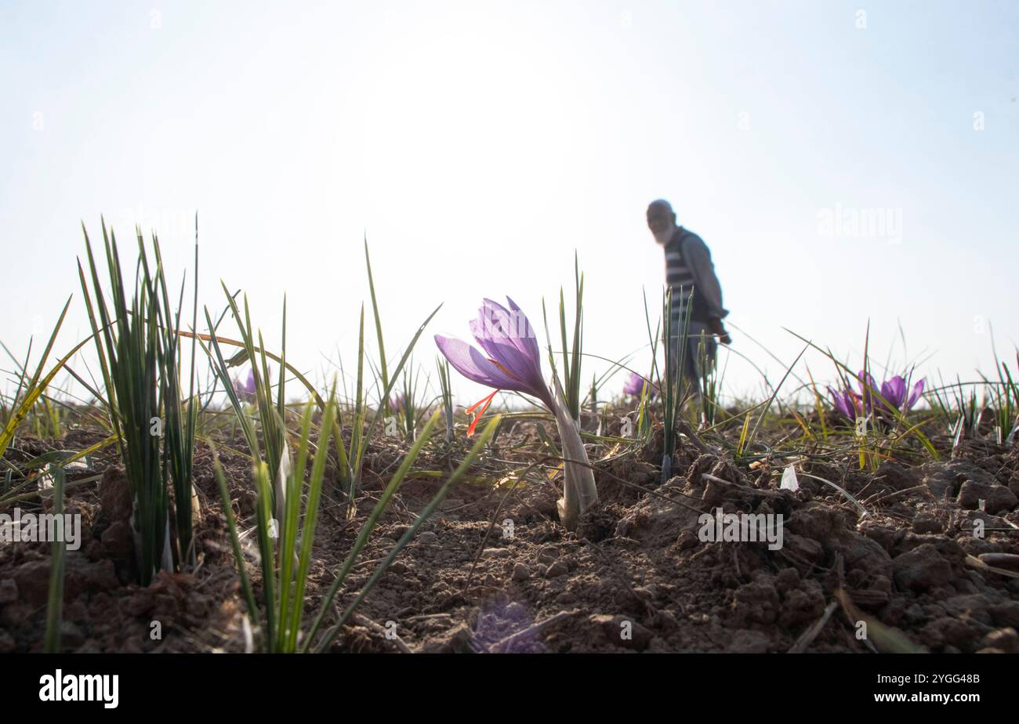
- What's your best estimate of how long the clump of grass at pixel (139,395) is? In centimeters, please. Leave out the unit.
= 18.0
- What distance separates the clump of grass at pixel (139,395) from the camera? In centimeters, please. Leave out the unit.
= 43.8
